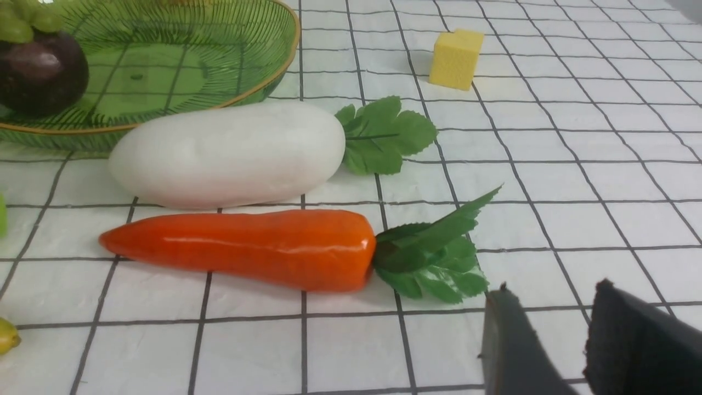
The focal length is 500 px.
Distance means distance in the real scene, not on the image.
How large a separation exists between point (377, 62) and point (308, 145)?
0.649 feet

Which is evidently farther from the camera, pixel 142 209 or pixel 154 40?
pixel 154 40

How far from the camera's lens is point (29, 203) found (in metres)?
0.298

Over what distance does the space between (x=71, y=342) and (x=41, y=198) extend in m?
0.109

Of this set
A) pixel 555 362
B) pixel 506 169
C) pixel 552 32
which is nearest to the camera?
pixel 555 362

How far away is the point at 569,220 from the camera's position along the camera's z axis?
31.4 cm

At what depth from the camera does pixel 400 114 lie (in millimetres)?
311

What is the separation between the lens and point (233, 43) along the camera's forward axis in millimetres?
438

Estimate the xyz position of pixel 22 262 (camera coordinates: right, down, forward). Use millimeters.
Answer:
(-182, 30, 268)

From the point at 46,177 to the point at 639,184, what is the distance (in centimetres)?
38.9

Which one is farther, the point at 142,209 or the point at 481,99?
the point at 481,99

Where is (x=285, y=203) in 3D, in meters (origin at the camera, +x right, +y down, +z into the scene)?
(-0.047, -0.002, 0.309)

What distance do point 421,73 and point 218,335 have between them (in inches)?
11.51

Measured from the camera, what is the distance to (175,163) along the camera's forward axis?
0.264m

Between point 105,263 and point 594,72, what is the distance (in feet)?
1.383

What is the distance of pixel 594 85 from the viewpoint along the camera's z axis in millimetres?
436

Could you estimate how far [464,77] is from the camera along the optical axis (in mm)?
413

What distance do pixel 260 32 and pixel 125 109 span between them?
0.134 meters

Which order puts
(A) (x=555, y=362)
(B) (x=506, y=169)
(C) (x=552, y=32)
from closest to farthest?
(A) (x=555, y=362)
(B) (x=506, y=169)
(C) (x=552, y=32)

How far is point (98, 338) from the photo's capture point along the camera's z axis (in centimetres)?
23.9

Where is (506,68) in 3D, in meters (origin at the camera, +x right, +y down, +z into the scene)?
(0.131, -0.124, 0.451)

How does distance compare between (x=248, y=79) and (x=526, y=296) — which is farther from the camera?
(x=248, y=79)

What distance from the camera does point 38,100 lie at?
33.8 centimetres
